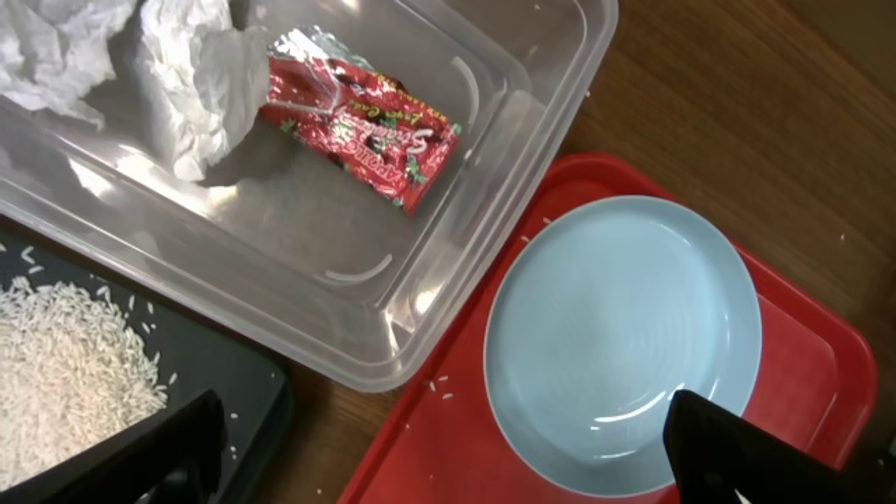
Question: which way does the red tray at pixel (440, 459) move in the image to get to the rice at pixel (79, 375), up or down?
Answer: Up

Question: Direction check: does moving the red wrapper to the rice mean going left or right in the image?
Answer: Left

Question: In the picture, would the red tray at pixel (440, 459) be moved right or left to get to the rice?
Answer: Left

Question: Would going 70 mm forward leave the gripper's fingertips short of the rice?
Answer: Yep

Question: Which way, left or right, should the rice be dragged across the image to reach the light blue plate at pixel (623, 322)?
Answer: Right

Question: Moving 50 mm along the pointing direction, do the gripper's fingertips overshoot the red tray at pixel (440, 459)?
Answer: Nope

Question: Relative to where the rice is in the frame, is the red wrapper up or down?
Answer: Up

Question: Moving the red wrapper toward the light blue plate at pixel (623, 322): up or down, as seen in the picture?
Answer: Down

